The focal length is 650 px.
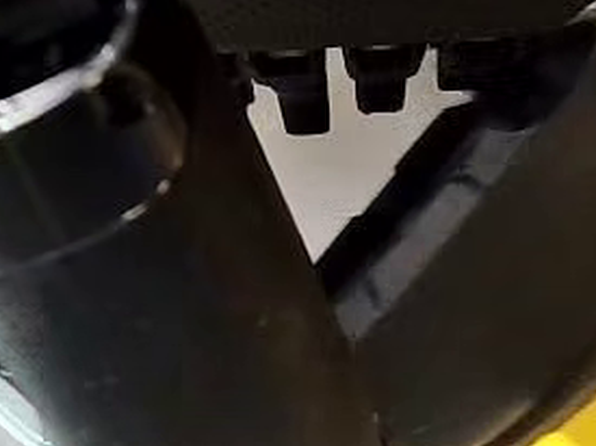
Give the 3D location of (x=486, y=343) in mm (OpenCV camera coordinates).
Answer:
(28, 17, 94)

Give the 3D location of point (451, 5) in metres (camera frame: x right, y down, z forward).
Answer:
(0.015, -0.022, 0.067)

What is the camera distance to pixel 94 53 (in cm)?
5.5

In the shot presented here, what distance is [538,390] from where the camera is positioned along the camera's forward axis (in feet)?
0.312

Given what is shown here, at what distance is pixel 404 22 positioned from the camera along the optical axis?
7.0 centimetres

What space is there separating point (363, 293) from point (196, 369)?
0.042 metres

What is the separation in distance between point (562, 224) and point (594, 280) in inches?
0.40

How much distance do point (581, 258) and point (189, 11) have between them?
0.216 ft

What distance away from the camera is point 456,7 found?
68 millimetres

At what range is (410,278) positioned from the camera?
9.3 centimetres

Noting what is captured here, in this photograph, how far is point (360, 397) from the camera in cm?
7.4

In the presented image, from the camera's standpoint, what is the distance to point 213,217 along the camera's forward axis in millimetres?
58

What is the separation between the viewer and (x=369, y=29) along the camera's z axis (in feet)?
0.231

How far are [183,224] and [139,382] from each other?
0.016 metres

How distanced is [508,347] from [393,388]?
0.71 inches

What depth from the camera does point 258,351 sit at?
0.204ft

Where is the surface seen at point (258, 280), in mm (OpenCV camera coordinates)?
(-4, 5, 62)

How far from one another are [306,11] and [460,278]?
4.5 centimetres
